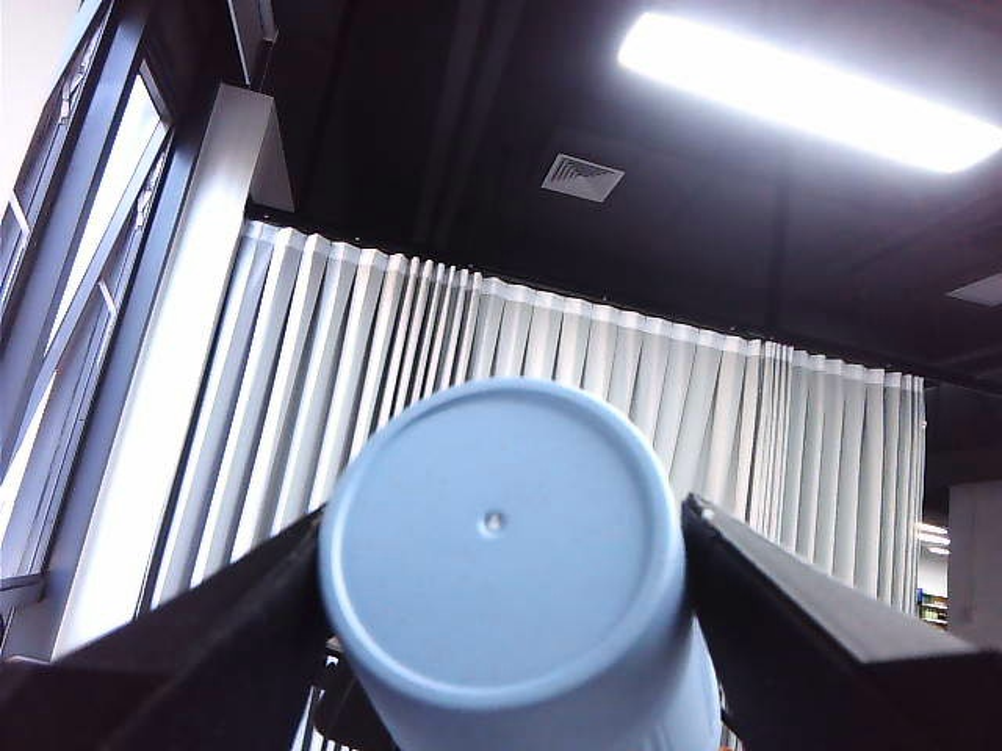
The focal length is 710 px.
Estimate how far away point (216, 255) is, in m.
2.957
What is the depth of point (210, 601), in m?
0.092
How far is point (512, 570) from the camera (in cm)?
9.9
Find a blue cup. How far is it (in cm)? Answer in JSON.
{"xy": [503, 554], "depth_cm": 10.1}
